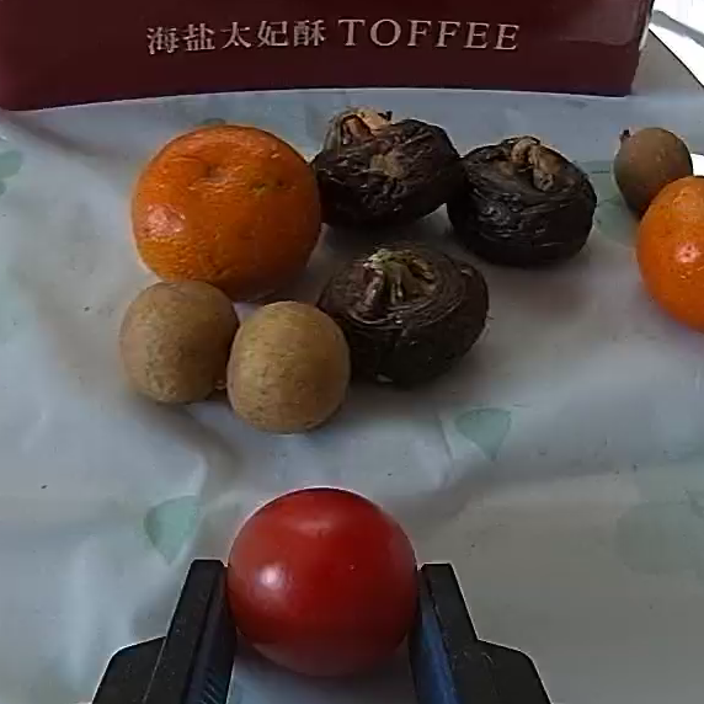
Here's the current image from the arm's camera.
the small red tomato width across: 3 centimeters
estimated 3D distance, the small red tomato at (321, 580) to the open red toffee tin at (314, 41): 18 centimeters
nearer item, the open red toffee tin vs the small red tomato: The small red tomato
